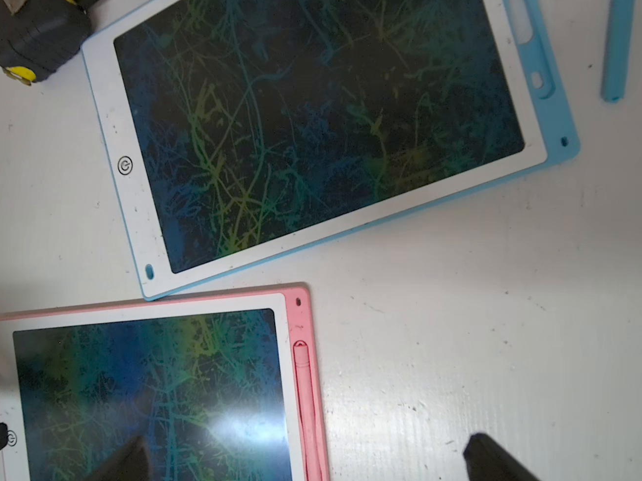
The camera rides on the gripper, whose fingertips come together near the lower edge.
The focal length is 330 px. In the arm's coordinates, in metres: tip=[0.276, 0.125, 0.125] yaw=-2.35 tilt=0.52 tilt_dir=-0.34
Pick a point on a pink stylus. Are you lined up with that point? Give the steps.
Pink stylus: at (307, 439)
Spot straight below the gripper: (343, 359)
Offset right in the picture ≈ -0.023 m
Offset up in the picture ≈ -0.049 m
Picture right, in the arm's axes = (cos(yaw), sin(yaw)) = (cos(-2.35), sin(-2.35)) = (-0.703, -0.711)
Picture up, in the arm's axes = (-sin(yaw), cos(yaw)) = (0.711, -0.703)
Move = offset right × picture right + offset up × picture up = -0.023 × (-0.703, -0.711) + (-0.049) × (0.711, -0.703) = (-0.019, 0.051) m
New position = tip + move = (0.276, 0.125) + (-0.019, 0.051) = (0.257, 0.176) m
Distance to move = √((-0.019)² + 0.051²) = 0.054 m
Lined up (within 0.02 m)? 0.054 ≥ 0.02, so no
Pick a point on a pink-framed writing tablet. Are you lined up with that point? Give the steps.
Pink-framed writing tablet: at (152, 413)
Spot straight below the gripper: (343, 359)
Offset right in the picture ≈ -0.137 m
Offset up in the picture ≈ -0.045 m
Picture right, in the arm's axes = (cos(yaw), sin(yaw)) = (cos(-2.35), sin(-2.35)) = (-0.703, -0.711)
Picture up, in the arm's axes = (-sin(yaw), cos(yaw)) = (0.711, -0.703)
Move = offset right × picture right + offset up × picture up = -0.137 × (-0.703, -0.711) + (-0.045) × (0.711, -0.703) = (0.064, 0.129) m
New position = tip + move = (0.276, 0.125) + (0.064, 0.129) = (0.340, 0.254) m
Distance to move = √(0.064² + 0.129²) = 0.144 m
Lined up (within 0.02 m)? 0.144 ≥ 0.02, so no
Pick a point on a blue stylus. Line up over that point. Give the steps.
Blue stylus: at (616, 41)
Spot straight below the gripper: (343, 359)
Offset right in the picture ≈ 0.138 m
Offset up in the picture ≈ 0.162 m
Picture right, in the arm's axes = (cos(yaw), sin(yaw)) = (cos(-2.35), sin(-2.35)) = (-0.703, -0.711)
Picture up, in the arm's axes = (-sin(yaw), cos(yaw)) = (0.711, -0.703)
Move = offset right × picture right + offset up × picture up = 0.138 × (-0.703, -0.711) + 0.162 × (0.711, -0.703) = (0.018, -0.212) m
New position = tip + move = (0.276, 0.125) + (0.018, -0.212) = (0.294, -0.087) m
Distance to move = √(0.018² + (-0.212)²) = 0.213 m
Already lined up (within 0.02 m)? 0.213 ≥ 0.02, so no
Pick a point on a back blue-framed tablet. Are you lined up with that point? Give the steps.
Back blue-framed tablet: at (310, 122)
Spot straight below the gripper: (343, 359)
Offset right in the picture ≈ -0.021 m
Offset up in the picture ≈ 0.138 m
Picture right, in the arm's axes = (cos(yaw), sin(yaw)) = (cos(-2.35), sin(-2.35)) = (-0.703, -0.711)
Picture up, in the arm's axes = (-sin(yaw), cos(yaw)) = (0.711, -0.703)
Move = offset right × picture right + offset up × picture up = -0.021 × (-0.703, -0.711) + 0.138 × (0.711, -0.703) = (0.113, -0.082) m
New position = tip + move = (0.276, 0.125) + (0.113, -0.082) = (0.389, 0.043) m
Distance to move = √(0.113² + (-0.082)²) = 0.140 m
Lined up (within 0.02 m)? 0.140 ≥ 0.02, so no
